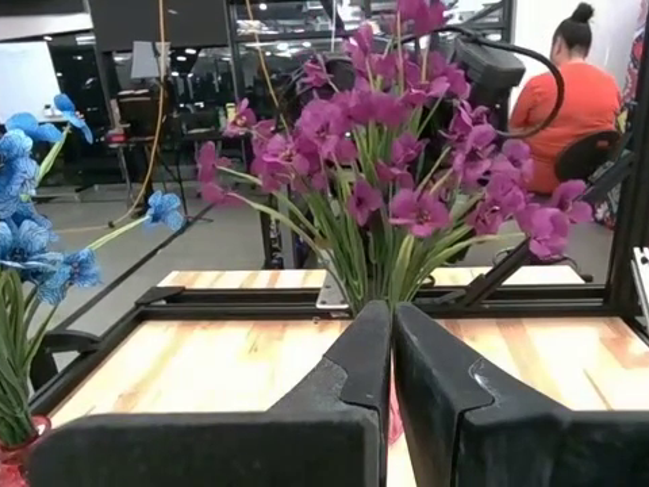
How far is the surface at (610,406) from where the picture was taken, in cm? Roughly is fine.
Roughly 44 centimetres from the viewpoint.

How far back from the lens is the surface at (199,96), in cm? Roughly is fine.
Roughly 427 centimetres from the viewpoint.

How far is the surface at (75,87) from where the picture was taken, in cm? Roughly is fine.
It's about 464 centimetres away.

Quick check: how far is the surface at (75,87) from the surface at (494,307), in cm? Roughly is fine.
About 519 centimetres, straight-line.

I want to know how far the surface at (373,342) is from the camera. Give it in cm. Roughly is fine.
I'd say 8 centimetres.

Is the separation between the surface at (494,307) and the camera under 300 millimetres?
No

